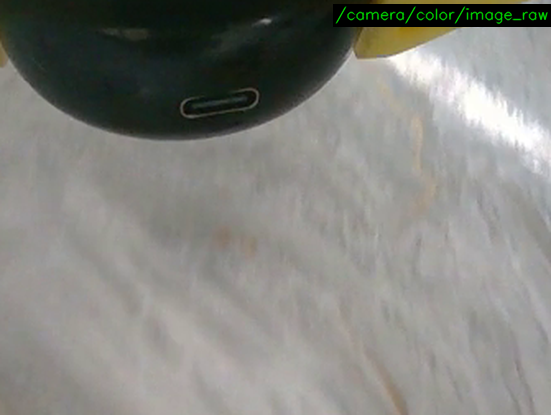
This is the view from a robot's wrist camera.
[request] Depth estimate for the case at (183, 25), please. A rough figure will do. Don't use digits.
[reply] Seven centimetres
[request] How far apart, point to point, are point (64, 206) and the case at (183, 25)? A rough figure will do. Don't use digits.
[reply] Eleven centimetres
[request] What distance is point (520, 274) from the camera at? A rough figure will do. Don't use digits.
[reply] Eighteen centimetres
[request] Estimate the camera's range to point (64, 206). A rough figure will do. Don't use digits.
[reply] Seventeen centimetres
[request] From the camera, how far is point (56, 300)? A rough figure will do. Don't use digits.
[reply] Seventeen centimetres
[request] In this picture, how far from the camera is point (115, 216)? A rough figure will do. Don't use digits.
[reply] Seventeen centimetres
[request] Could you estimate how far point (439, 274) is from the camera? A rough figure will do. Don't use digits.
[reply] Eighteen centimetres
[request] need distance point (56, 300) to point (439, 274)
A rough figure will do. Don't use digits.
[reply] Ten centimetres
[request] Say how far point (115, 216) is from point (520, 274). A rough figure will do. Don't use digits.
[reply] Eleven centimetres
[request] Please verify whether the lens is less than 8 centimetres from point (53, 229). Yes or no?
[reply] No
